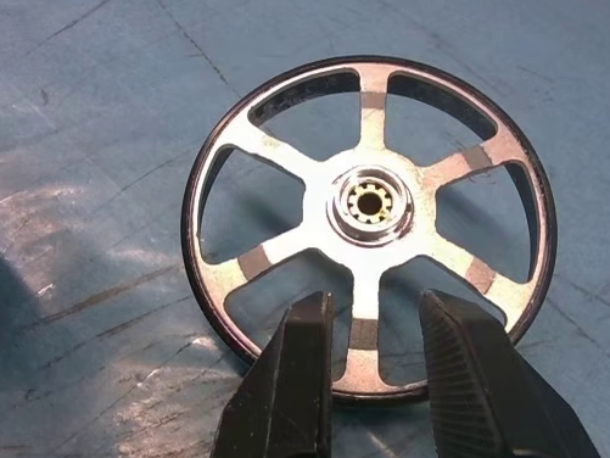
Prompt: Camera-to-spot at pixel 519,98 range?
Response: It's 184 mm away.

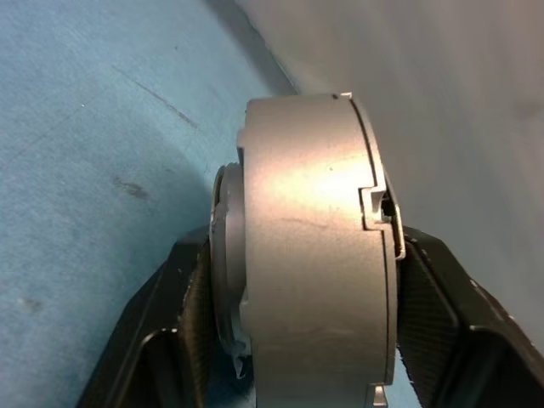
Prompt: Camera-to-spot at pixel 223,260 range?
Response: It's 78 mm away.

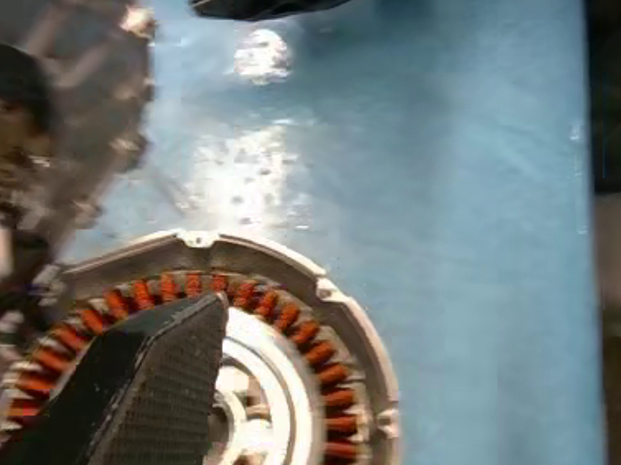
Prompt: Camera-to-spot at pixel 412,170 range?
Response: It's 209 mm away.

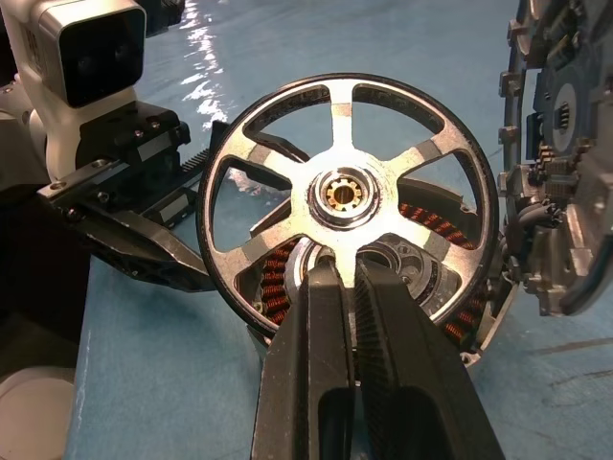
Prompt: Camera-to-spot at pixel 593,78 range?
Response: It's 78 mm away.

